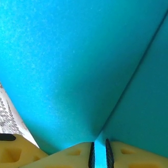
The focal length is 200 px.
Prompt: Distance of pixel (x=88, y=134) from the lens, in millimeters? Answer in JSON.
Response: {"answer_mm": 94}

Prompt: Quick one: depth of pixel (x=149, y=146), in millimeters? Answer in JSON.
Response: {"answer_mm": 75}

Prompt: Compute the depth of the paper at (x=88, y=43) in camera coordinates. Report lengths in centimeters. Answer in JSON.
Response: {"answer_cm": 6.5}

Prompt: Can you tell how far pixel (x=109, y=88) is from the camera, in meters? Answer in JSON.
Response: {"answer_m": 0.074}

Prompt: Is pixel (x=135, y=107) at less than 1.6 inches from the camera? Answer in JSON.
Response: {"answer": false}

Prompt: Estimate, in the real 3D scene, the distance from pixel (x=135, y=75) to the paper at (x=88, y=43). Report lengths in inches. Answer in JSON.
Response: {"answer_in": 0.7}

